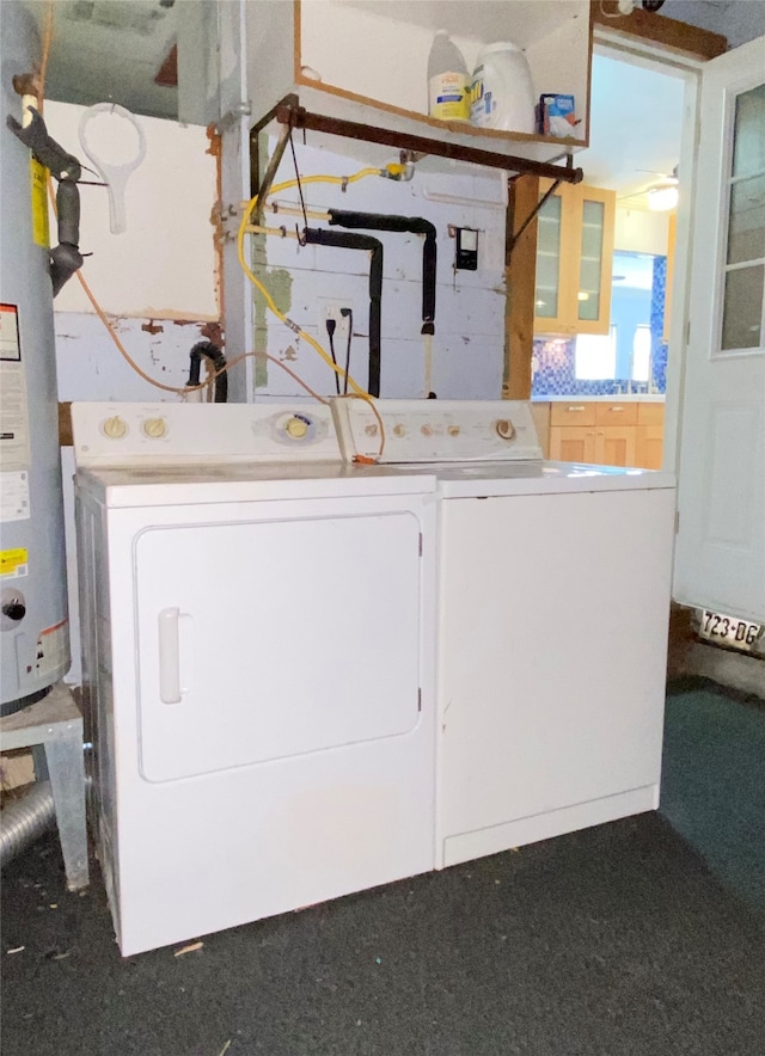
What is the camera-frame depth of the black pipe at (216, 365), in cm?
209.8
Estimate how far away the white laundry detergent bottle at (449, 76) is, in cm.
199.1
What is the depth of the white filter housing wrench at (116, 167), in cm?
198.5
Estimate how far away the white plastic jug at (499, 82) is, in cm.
201.2
